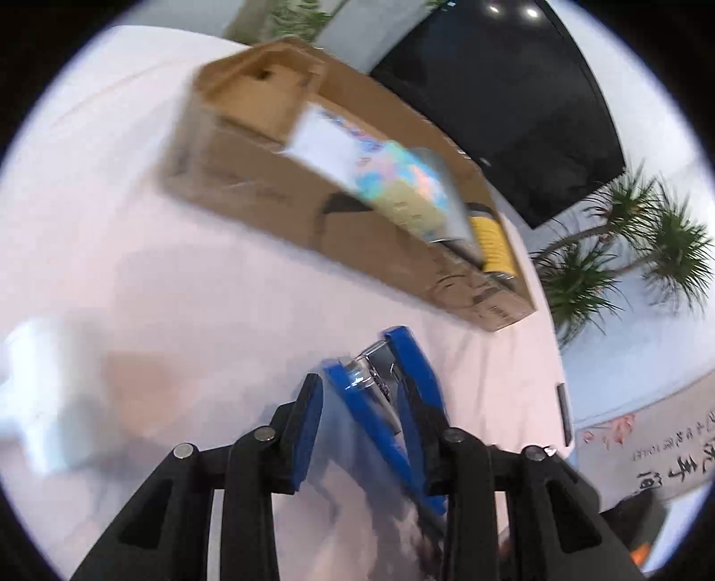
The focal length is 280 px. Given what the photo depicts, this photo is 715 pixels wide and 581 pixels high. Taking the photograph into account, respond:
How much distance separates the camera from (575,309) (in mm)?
1142

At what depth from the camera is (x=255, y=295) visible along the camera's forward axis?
0.570 feet

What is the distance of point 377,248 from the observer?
8.48 inches

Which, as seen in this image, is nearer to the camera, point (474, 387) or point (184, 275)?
point (184, 275)

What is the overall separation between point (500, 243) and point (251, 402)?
29.4 centimetres

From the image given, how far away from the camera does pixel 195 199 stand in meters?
0.16

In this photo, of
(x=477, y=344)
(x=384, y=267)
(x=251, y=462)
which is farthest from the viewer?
(x=477, y=344)

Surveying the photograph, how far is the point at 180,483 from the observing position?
51mm

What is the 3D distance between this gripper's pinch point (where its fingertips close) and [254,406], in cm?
6.6

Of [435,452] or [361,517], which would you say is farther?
[361,517]

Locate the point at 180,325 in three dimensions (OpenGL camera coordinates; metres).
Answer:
(-0.103, -0.010, -0.135)

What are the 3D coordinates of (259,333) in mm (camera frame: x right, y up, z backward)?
(-62, -16, -165)

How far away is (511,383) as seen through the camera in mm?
361

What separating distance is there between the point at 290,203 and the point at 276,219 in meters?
0.02

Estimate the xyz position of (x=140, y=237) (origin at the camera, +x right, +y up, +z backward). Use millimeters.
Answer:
(-141, 46, -133)

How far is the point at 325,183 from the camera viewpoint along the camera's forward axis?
0.16 m

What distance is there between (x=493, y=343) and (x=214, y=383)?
357mm

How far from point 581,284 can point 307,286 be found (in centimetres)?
149.0

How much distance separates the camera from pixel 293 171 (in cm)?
15.2

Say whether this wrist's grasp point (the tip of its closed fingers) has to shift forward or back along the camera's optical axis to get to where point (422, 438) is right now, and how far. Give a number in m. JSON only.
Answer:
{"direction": "back", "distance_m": 0.052}

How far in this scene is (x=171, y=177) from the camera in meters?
0.15

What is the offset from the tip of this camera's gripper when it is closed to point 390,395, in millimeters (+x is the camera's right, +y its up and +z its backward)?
(21, -23, -44)

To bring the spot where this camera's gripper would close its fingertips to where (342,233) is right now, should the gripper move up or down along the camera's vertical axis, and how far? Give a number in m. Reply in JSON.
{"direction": "up", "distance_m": 0.091}

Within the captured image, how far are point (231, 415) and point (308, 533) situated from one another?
3.51 inches

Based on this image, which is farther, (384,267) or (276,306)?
(384,267)

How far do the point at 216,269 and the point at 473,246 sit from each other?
8.83 inches

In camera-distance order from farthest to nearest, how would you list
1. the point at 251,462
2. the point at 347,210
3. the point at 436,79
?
the point at 436,79, the point at 347,210, the point at 251,462
